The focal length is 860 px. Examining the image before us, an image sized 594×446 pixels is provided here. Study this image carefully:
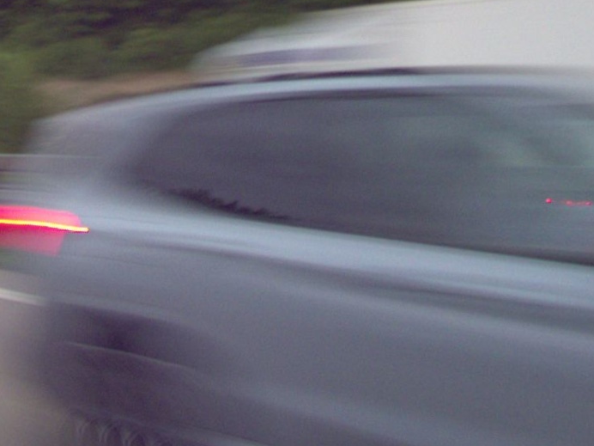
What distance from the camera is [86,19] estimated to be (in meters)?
58.9

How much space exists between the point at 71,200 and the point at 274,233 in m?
1.03

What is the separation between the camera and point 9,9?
6475cm

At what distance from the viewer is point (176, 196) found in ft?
15.5

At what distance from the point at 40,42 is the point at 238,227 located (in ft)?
190

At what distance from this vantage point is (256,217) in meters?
4.26

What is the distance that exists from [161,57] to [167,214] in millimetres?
49228

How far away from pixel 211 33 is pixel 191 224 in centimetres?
4775

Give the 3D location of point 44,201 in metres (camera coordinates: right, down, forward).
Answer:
(-1.21, -0.09, 4.02)

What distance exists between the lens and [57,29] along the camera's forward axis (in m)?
60.1

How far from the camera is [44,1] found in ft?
206

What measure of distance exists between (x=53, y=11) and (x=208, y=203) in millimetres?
62379

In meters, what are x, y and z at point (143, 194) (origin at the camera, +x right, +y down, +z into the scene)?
(-0.82, -0.14, 4.62)

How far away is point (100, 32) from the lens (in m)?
57.4

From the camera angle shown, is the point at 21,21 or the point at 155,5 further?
the point at 21,21

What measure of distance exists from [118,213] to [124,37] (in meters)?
54.0

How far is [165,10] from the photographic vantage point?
55.7m

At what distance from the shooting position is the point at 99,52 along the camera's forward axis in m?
55.2

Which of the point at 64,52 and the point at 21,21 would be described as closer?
the point at 64,52

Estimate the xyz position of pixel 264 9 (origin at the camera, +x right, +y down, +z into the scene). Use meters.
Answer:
(-1.80, -12.17, 50.73)
